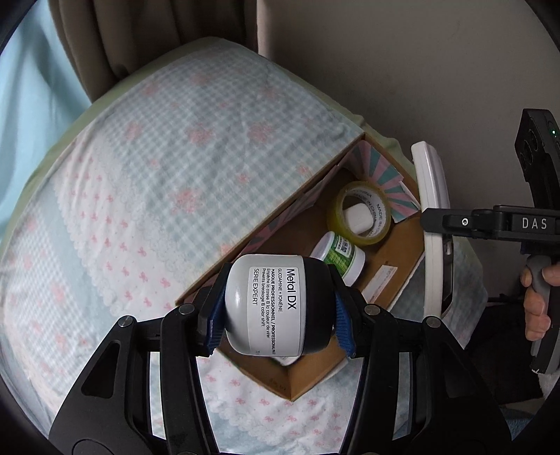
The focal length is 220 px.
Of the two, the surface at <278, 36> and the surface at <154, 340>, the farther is the surface at <278, 36>.
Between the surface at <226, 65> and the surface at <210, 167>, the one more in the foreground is the surface at <210, 167>.
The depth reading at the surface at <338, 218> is 0.297 meters.
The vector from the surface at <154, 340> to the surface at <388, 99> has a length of 0.631 meters.
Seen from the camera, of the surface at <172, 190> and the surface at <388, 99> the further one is the surface at <388, 99>.
